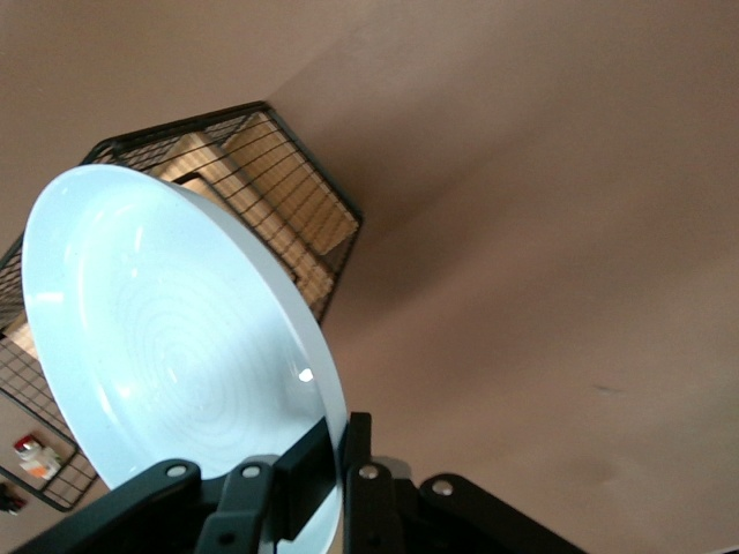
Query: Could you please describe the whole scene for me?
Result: A black gripper is holding a shiny, pale bluish-white dish by its rim above a plain brownish surface. Behind the dish is a black wire rack with light wooden pieces in it. A small white container with a red top is near the lower left edge.
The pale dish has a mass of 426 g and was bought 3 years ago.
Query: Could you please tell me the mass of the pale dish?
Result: 426 g
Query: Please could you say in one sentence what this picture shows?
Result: The picture shows a black gripper grasping a glossy, pale dish in front of a black wire rack on a brownish surface.
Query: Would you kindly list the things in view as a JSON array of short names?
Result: ["black gripper", "pale bluish-white dish", "black wire rack", "light wooden pieces", "small white container with a red top", "brownish surface"]
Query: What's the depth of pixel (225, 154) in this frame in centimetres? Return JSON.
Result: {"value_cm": 33.0}
